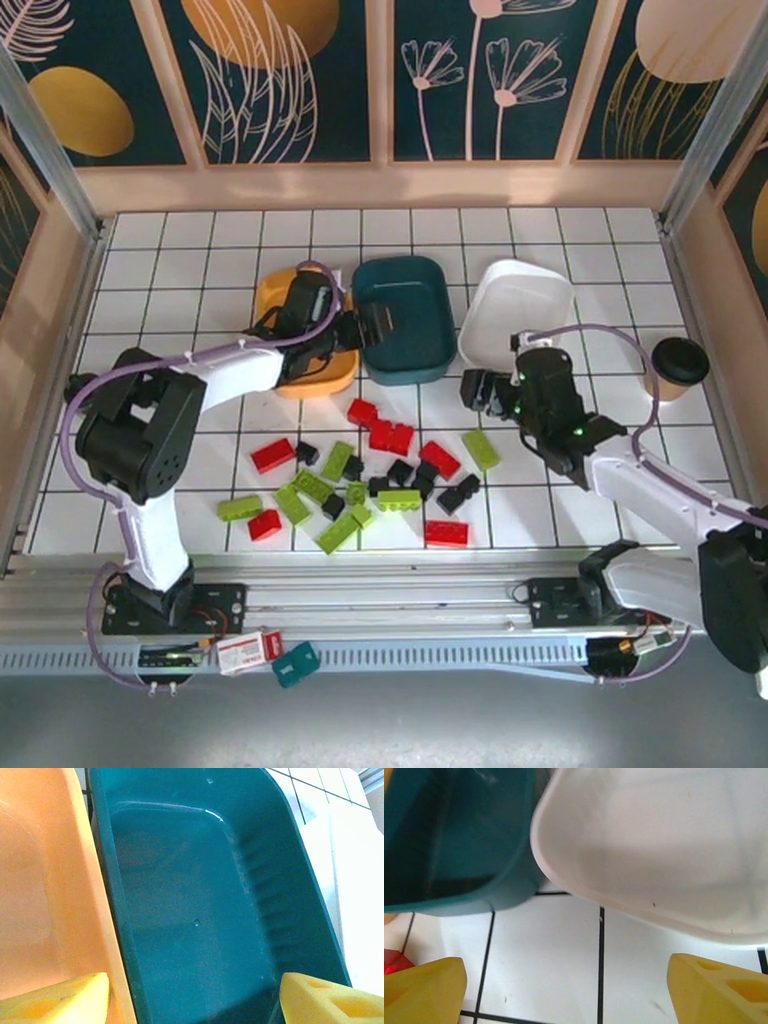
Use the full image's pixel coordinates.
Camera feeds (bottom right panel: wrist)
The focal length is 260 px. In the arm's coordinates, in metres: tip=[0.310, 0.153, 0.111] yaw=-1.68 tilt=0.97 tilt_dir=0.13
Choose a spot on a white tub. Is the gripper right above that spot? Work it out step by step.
White tub: at (657, 824)
Going straight down, the gripper lands at: (614, 984)
Error right in the picture ≈ 0.049 m
Error up in the picture ≈ 0.118 m
Picture right, in the arm's axes = (cos(yaw), sin(yaw)) = (cos(-1.68), sin(-1.68)) = (-0.109, -0.994)
Picture up, in the arm's axes = (-sin(yaw), cos(yaw)) = (0.994, -0.109)
Move = error right × picture right + error up × picture up = 0.049 × (-0.109, -0.994) + 0.118 × (0.994, -0.109) = (0.112, -0.062) m
Goal = tip + move = (0.310, 0.153) + (0.112, -0.062) = (0.422, 0.091) m
Length of the move = √(0.112² + (-0.062)²) = 0.128 m
Lined up (within 0.02 m)? 0.128 ≥ 0.02, so no
